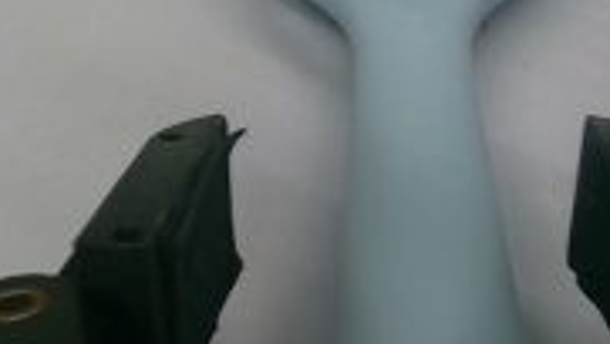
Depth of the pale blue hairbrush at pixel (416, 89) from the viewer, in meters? 0.105m.
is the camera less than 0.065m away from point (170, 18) Nope.
